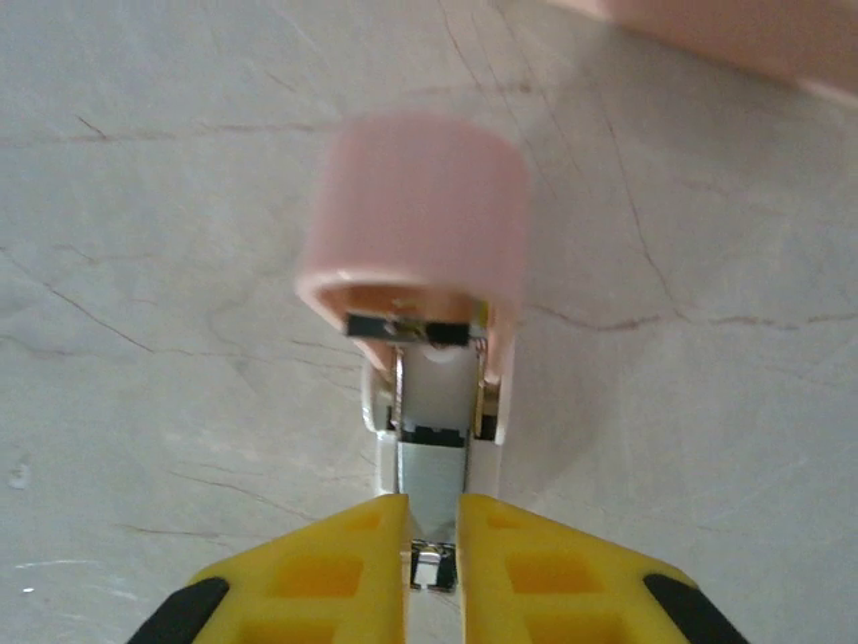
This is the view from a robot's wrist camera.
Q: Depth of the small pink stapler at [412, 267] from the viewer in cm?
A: approx. 4.3 centimeters
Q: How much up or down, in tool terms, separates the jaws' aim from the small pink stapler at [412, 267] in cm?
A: 5.7 centimeters up
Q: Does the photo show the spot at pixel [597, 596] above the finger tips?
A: no
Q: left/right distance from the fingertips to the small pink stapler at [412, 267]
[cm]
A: 0.2 centimeters left
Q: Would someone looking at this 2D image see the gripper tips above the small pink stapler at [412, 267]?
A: no
